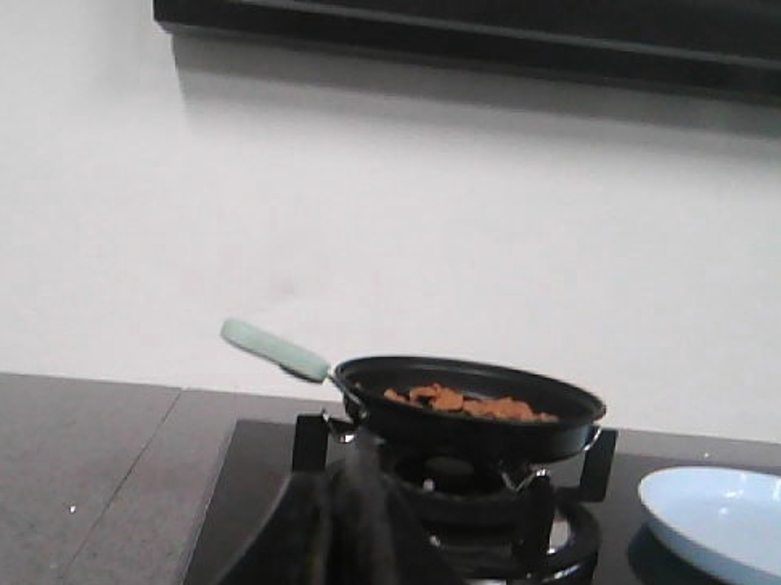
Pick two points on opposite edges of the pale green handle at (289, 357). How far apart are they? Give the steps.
Physical span ≈ 6.5 cm
Opposite edges: (222, 324), (328, 377)
Span in the image = sqrt((328 - 222)^2 + (377 - 324)^2) = 119 px
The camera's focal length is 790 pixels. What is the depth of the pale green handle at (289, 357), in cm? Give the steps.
Depth = focal length * physical span / span in the image = 790 * 6.5 / 119 = 43.2 cm
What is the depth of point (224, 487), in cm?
52.0
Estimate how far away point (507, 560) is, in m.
0.42
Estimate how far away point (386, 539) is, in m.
0.10
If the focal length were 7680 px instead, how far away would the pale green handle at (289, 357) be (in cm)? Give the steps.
Depth = focal length * physical span / span in the image = 7680 * 6.5 / 119 = 419.5 cm
